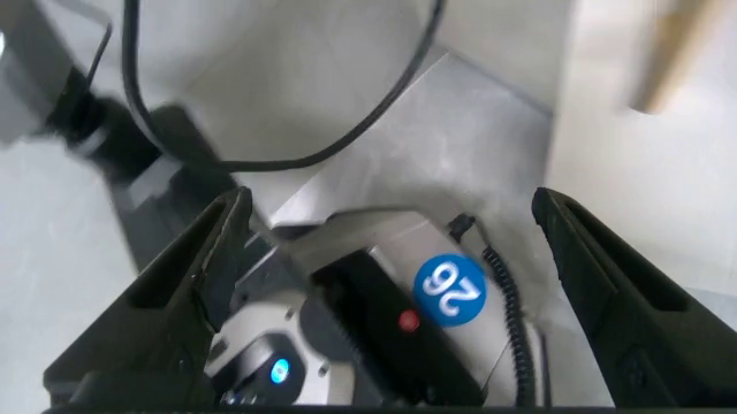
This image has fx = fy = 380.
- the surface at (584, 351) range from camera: 636 millimetres.
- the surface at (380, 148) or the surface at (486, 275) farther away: The surface at (380, 148).
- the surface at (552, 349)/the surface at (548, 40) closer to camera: The surface at (548, 40).
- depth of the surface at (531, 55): 586 millimetres.
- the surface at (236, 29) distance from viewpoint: 604 millimetres.
